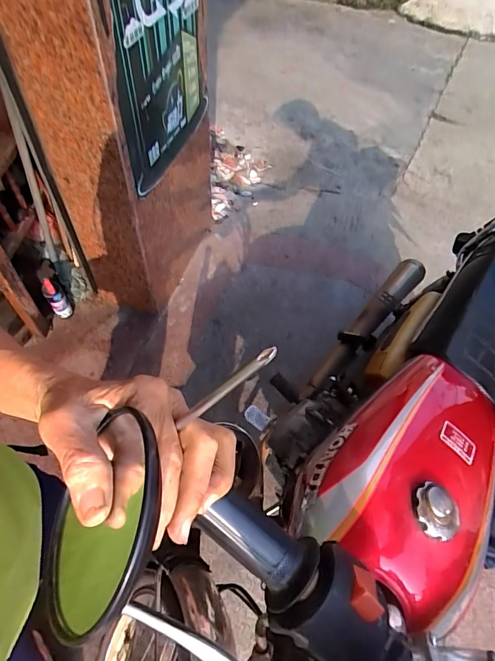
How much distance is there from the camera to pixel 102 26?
2.595ft

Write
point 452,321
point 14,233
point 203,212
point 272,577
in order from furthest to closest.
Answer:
point 203,212
point 14,233
point 452,321
point 272,577

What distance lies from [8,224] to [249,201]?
1231mm

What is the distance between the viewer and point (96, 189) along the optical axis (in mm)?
1097

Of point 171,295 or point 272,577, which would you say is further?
point 171,295

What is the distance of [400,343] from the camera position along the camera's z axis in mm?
884

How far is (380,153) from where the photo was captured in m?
2.361

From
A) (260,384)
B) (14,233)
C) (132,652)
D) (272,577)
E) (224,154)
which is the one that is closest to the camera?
(272,577)

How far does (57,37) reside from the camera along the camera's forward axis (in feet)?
2.540

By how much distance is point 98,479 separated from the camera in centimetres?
19.1

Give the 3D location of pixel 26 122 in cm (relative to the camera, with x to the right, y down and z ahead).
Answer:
(-56.5, -53.2, 100.6)

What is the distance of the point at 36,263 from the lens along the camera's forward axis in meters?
1.430

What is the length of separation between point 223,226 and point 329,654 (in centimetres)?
181.8

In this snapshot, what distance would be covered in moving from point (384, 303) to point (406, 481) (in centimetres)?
85.1

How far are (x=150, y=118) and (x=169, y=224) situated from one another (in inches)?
18.18

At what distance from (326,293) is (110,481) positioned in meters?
1.622

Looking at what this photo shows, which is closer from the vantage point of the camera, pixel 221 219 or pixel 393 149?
pixel 221 219

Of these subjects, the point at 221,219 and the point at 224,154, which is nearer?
the point at 221,219

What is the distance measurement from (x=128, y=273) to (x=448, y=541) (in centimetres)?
118.3

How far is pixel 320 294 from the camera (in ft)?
5.737

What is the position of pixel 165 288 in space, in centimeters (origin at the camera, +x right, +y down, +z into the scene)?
(-33.0, -17.1, 158.5)

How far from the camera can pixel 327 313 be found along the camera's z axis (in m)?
1.700

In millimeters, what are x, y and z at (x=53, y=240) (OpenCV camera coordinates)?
(-699, -323, 1415)
